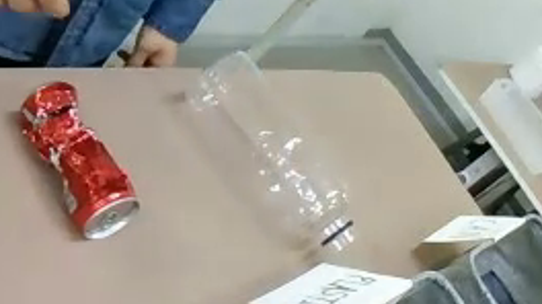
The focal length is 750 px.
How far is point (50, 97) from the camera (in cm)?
60.0
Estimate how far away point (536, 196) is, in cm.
193.2
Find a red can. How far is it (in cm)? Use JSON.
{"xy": [81, 153], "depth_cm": 58.9}
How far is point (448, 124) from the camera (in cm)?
372.2
